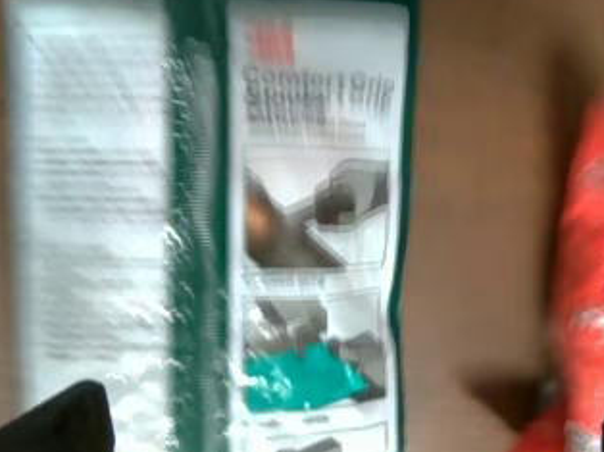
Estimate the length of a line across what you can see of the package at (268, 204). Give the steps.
Physical span ≈ 13.1 cm
Edges: (14, 204), (406, 204)
Span in the image = 406 − 14 = 392 px
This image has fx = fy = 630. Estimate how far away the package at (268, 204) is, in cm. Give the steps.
Depth = focal length × physical span ÷ span in the image = 630 × 13.1 ÷ 392 = 21.1 cm
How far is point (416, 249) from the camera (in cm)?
22.9
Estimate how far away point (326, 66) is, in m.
0.21
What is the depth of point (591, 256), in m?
0.19
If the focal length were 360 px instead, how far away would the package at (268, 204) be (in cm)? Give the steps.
Depth = focal length × physical span ÷ span in the image = 360 × 13.1 ÷ 392 = 12.0 cm
